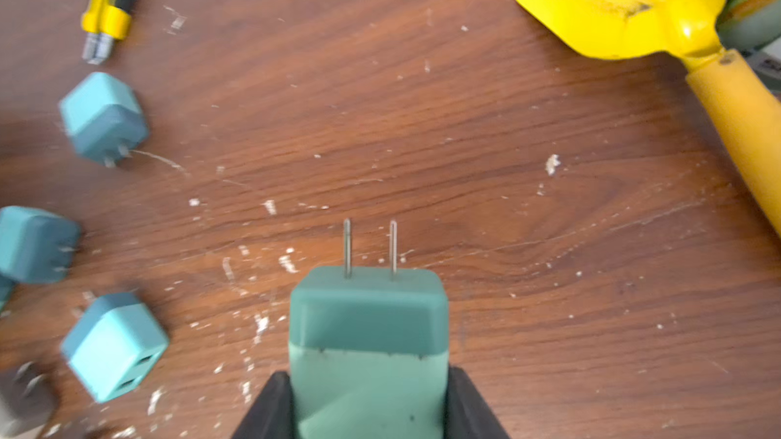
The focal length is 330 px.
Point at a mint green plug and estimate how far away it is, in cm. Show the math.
Pixel: (368, 324)
Opposite edges: (290, 367), (447, 373)
Size in the image = √((447 - 290)² + (373 - 367)²) = 157 px
Real size ≈ 3.9 cm
Depth = focal length × real size / size in the image = 330 × 3.9 / 157 = 8.2 cm
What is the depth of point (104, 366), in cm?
19.7
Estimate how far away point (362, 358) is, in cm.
8.1
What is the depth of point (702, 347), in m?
0.15
